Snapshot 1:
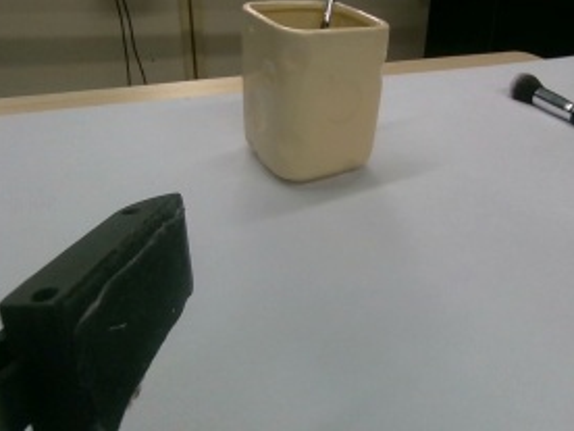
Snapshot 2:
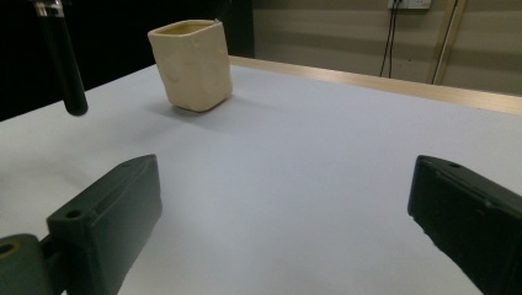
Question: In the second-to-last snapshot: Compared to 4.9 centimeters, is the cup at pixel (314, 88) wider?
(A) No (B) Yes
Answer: B

